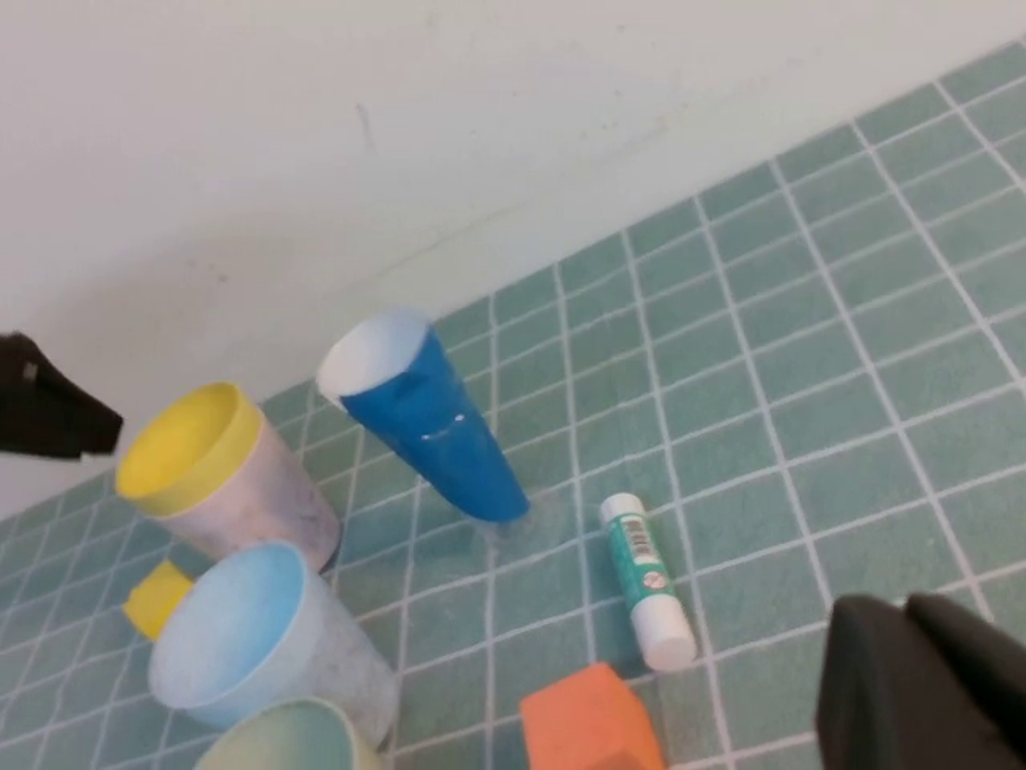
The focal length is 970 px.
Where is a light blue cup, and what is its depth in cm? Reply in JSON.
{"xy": [262, 634], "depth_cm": 38.9}
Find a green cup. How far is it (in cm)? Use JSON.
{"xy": [308, 733], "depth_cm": 32.5}
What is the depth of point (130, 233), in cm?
53.4
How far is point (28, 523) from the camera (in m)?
0.65
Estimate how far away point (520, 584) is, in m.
0.40
